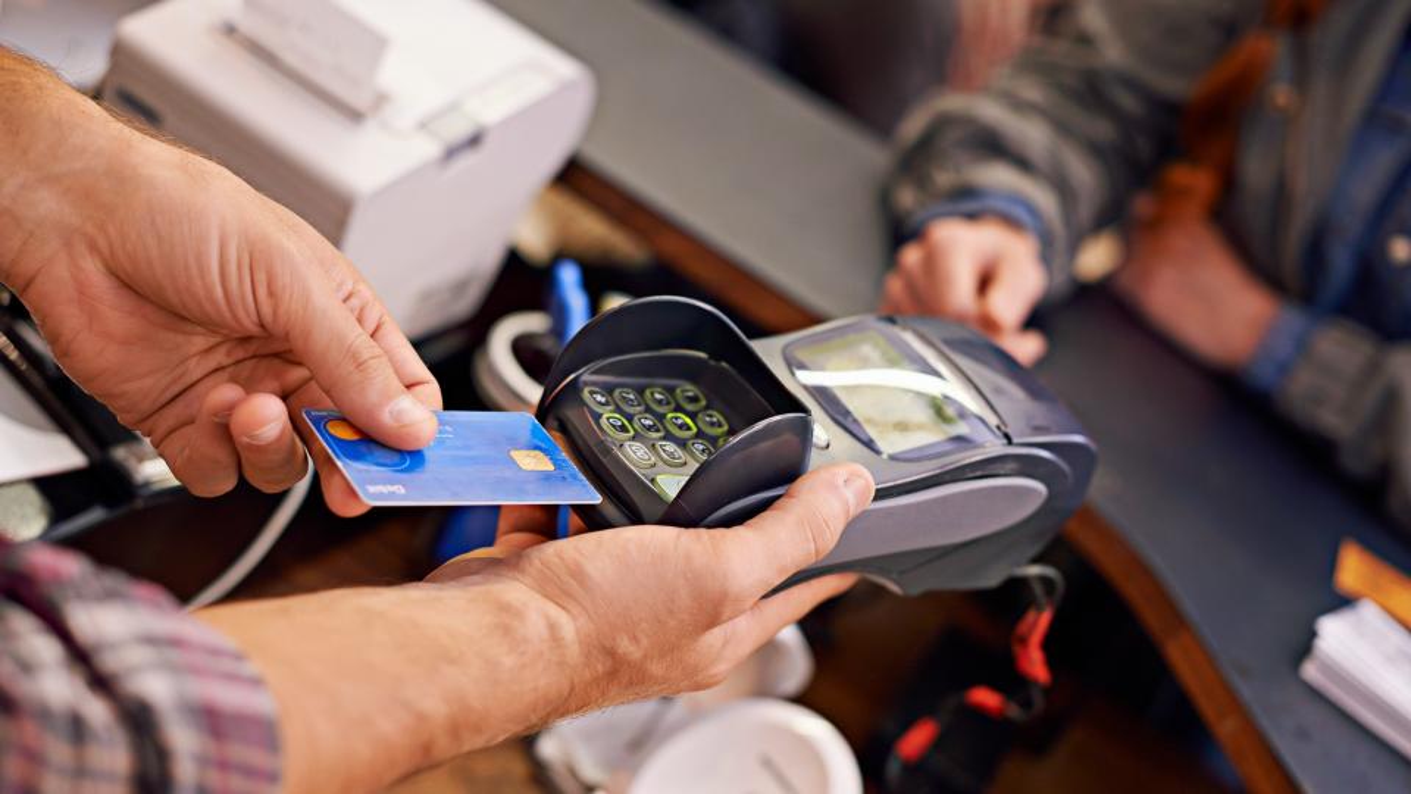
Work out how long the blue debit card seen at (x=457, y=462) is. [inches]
3.1 in.
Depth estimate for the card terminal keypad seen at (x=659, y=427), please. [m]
0.633 m.
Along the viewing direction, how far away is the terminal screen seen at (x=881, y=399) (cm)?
66.9 cm.
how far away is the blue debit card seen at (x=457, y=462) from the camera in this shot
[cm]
58.3 cm.
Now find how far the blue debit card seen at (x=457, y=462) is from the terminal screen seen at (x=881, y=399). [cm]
15.5 cm.
